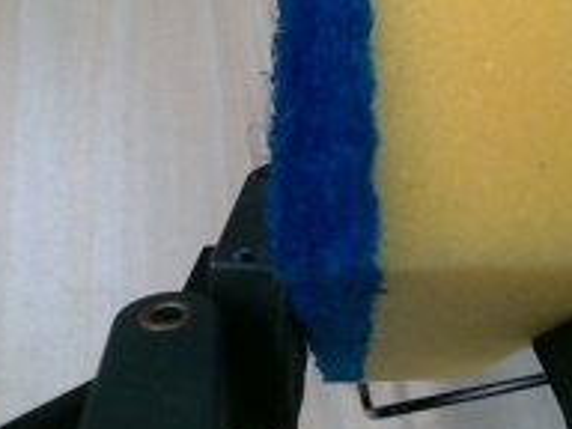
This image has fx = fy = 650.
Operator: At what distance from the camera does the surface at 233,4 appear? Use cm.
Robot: 28.2 cm.
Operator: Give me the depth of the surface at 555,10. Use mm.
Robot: 54 mm.
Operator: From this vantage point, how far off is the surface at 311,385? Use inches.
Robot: 9.0 in.
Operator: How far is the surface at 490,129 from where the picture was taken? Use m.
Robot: 0.052 m.
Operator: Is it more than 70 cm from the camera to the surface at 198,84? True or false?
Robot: False.
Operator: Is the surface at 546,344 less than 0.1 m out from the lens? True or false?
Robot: True.
